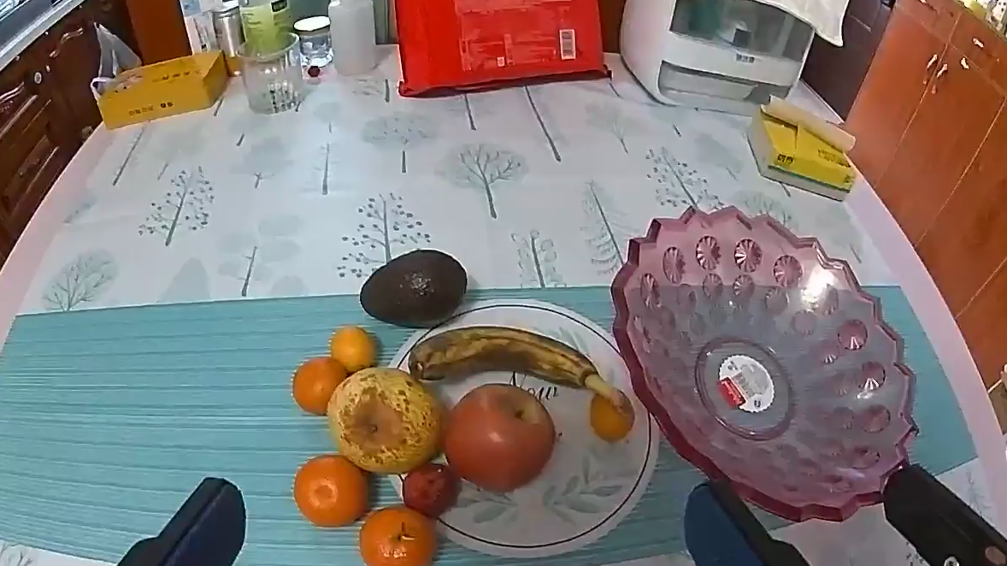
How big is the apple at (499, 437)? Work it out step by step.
True size ≈ 6.7 cm
Opposite edges: (451, 410), (546, 463)
Size in pixels = √((546 - 451)² + (463 - 410)²) = 109 px
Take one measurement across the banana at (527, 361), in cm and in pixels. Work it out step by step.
True size ≈ 12.8 cm
Opposite edges: (413, 347), (598, 370)
Size in pixels = √((598 - 413)² + (370 - 347)²) = 186 px
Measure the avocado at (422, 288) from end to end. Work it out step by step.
True size ≈ 7.8 cm
Opposite edges: (362, 288), (465, 288)
Size in pixels = 465 - 362 = 103 px
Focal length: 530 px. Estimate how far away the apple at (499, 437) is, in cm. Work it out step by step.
Depth = focal length · true size / size in pixels = 530 · 6.7 / 109 = 32.6 cm
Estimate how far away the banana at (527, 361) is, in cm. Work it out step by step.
Depth = focal length · true size / size in pixels = 530 · 12.8 / 186 = 36.5 cm
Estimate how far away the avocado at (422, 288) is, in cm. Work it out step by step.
Depth = focal length · true size / size in pixels = 530 · 7.8 / 103 = 40.1 cm
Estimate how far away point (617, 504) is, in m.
0.331
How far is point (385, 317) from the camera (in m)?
0.391
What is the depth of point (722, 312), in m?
0.414
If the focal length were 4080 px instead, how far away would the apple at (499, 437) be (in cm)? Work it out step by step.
Depth = focal length · true size / size in pixels = 4080 · 6.7 / 109 = 250.8 cm
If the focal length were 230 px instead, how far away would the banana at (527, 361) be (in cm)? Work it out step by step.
Depth = focal length · true size / size in pixels = 230 · 12.8 / 186 = 15.8 cm
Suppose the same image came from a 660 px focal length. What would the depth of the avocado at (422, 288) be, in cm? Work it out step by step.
Depth = focal length · true size / size in pixels = 660 · 7.8 / 103 = 50.0 cm
